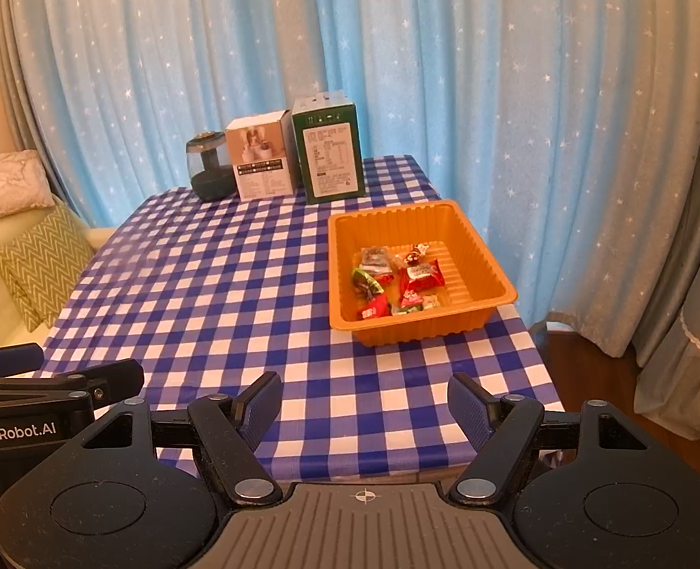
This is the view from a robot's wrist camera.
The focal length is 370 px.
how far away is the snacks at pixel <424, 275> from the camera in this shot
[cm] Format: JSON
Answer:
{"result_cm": 51.1}
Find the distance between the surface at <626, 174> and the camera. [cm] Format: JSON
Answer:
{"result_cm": 90.7}
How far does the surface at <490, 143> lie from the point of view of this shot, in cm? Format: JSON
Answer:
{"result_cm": 96.0}
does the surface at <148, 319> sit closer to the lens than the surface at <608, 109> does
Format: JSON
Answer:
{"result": true}
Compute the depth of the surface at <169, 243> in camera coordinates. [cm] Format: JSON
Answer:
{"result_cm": 75.1}
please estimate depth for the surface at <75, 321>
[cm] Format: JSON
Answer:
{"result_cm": 57.5}
